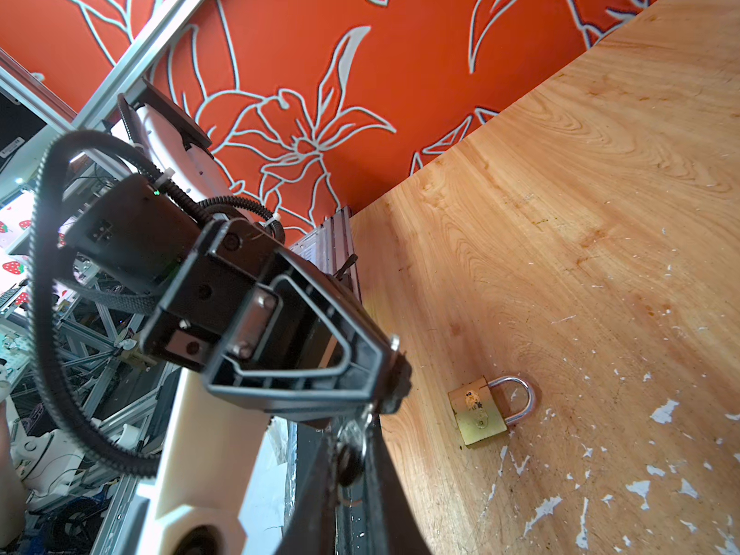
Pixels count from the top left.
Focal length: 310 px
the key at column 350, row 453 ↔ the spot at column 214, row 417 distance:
0.088 m
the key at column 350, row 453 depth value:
0.090 m
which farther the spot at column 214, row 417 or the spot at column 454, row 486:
the spot at column 454, row 486
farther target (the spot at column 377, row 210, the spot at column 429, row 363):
the spot at column 377, row 210
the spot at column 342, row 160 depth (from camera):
0.639 m
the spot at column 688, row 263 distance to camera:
0.285 m
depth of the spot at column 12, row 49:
0.448 m
